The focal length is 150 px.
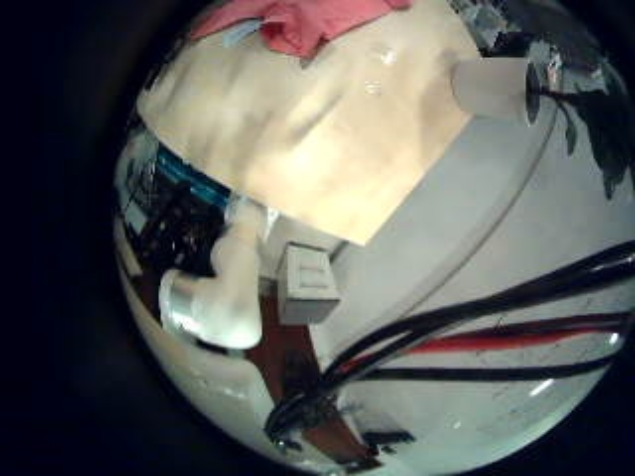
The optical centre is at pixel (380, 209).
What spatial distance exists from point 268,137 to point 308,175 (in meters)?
0.12

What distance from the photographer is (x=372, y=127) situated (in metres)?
0.31

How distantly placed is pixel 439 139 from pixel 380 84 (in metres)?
0.23

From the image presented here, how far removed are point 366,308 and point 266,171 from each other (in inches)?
39.92

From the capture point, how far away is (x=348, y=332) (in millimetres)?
925

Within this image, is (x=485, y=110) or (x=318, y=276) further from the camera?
(x=318, y=276)

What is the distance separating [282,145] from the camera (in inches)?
9.76

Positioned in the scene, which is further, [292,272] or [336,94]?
[292,272]

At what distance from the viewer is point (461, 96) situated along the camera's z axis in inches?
12.17

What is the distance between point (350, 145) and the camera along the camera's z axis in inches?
12.17

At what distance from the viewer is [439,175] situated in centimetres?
90.3

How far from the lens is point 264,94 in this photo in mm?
179

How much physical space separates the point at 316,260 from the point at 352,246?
0.33 meters

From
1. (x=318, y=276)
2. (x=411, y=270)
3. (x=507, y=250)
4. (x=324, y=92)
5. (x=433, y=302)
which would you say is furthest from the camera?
(x=318, y=276)

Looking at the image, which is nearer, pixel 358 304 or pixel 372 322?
pixel 372 322

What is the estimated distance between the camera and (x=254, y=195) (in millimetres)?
267

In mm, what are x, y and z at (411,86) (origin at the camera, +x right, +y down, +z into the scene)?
(72, -290, 283)

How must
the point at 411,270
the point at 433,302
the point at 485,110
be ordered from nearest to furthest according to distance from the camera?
the point at 485,110, the point at 433,302, the point at 411,270

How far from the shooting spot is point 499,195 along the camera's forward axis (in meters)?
0.63

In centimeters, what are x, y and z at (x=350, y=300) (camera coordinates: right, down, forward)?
(-23.8, 69.8, 102.0)

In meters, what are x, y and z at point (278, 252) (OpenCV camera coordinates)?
(-0.929, 0.393, 1.153)

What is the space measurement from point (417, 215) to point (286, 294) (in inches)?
40.00

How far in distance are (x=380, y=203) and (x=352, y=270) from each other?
2.878 feet
